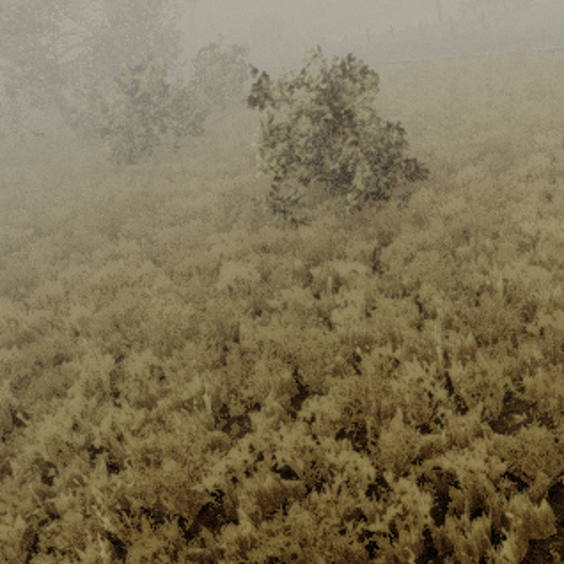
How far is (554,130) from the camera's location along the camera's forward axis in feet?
36.0

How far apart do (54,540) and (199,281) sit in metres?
3.92

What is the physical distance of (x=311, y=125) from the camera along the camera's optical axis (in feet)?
29.7

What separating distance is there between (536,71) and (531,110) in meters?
4.48

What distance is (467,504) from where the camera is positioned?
4.35 m

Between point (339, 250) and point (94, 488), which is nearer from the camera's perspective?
point (94, 488)

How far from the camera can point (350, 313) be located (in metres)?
7.00

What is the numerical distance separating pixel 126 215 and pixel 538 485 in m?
11.1

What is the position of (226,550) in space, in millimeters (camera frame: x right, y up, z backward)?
(-388, -2055, -4819)

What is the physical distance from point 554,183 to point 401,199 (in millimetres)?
2967

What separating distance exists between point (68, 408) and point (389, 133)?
6.17 metres

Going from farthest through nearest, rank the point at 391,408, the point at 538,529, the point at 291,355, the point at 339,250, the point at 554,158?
the point at 554,158, the point at 339,250, the point at 291,355, the point at 391,408, the point at 538,529

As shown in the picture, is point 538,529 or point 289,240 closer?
point 538,529

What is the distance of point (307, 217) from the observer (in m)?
10.7

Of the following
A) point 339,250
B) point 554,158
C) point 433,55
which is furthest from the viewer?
point 433,55

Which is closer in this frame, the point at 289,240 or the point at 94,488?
the point at 94,488

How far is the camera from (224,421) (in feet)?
21.2

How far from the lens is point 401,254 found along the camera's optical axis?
801 cm

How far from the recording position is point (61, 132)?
28784 millimetres

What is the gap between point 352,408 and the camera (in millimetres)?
5640

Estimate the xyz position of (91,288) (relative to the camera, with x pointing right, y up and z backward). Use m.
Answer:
(-2.92, -0.03, -9.53)

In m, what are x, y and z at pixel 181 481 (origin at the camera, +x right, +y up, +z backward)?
(-0.81, -1.67, -5.28)
